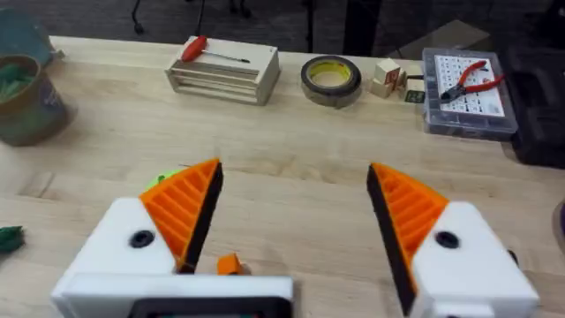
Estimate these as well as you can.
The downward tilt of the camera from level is 54 deg.
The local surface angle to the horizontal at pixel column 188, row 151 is 0 deg.
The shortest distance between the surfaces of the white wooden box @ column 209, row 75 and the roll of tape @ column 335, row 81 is 0.04 metres.
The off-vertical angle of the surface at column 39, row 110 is 6 deg.
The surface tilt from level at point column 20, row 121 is 86 deg.
